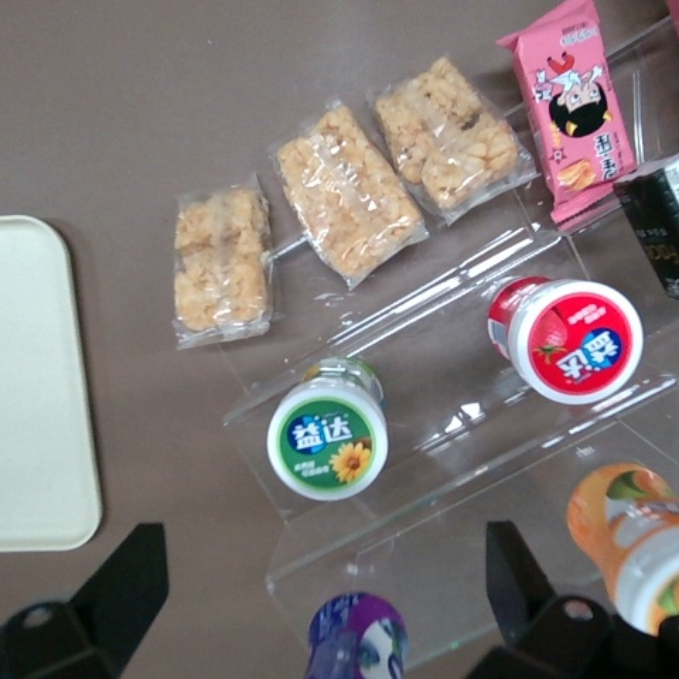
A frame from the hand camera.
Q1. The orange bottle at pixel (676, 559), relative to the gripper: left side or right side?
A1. right

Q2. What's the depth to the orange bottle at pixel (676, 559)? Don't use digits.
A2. nineteen centimetres

